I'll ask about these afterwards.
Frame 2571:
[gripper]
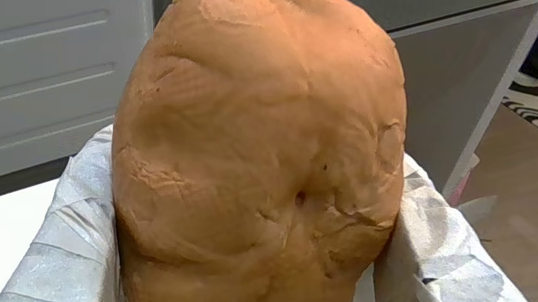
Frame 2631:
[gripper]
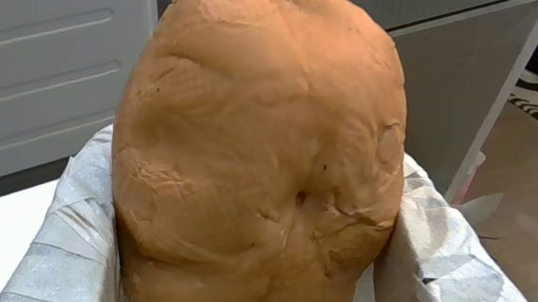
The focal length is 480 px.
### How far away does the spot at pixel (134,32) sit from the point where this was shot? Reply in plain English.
The camera is 424 mm from the spot at pixel (134,32).

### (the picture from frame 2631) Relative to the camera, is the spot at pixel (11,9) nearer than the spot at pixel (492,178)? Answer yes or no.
yes

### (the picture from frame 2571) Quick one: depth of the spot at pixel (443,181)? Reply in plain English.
Roughly 1203 mm.

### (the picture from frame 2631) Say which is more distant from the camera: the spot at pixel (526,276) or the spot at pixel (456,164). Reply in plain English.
The spot at pixel (526,276) lies farther out.

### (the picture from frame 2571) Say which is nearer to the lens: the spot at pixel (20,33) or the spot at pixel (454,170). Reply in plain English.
The spot at pixel (20,33) is in front.

